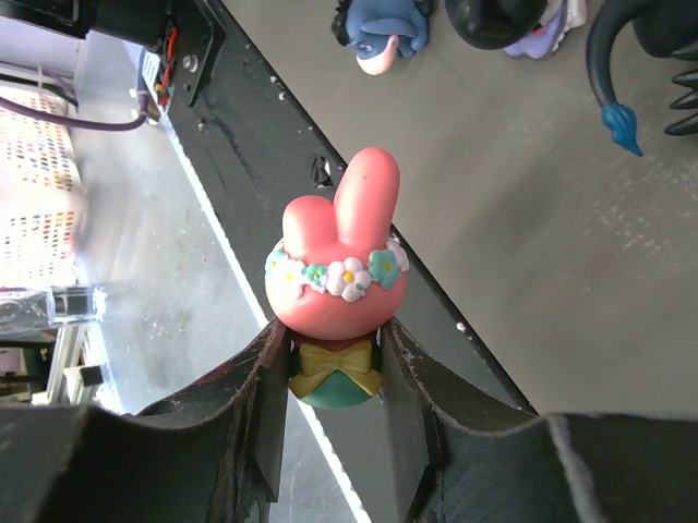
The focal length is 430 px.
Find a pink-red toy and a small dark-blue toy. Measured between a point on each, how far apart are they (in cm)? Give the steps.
Pink-red toy: at (338, 267), depth ≈ 11.5 cm
Small dark-blue toy: at (382, 29), depth ≈ 17.6 cm
Offset across the image ≈ 10.0 cm
Depth offset = 17.6 − 11.5 = 6.1 cm
Straight-line distance = √(offset across the image² + depth offset²) = √(10.0² + 6.1²) = 11.7 cm
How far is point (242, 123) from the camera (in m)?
0.31
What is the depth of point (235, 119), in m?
0.31
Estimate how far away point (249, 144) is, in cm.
30.2
